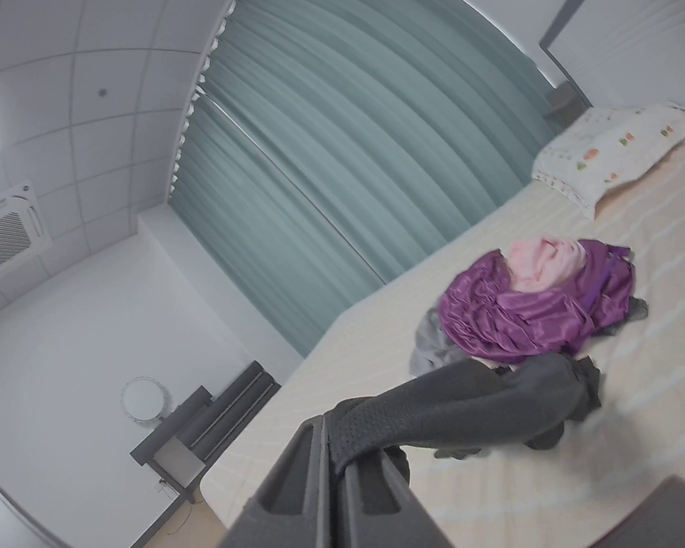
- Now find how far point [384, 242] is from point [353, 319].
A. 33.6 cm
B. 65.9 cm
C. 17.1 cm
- B
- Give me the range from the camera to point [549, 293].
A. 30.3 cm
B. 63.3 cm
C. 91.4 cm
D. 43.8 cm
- A
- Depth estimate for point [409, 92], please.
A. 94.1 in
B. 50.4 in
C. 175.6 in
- B
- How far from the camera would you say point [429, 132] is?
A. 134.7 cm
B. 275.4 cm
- A
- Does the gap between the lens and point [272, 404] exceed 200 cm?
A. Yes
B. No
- B
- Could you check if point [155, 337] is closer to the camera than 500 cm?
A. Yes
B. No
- A
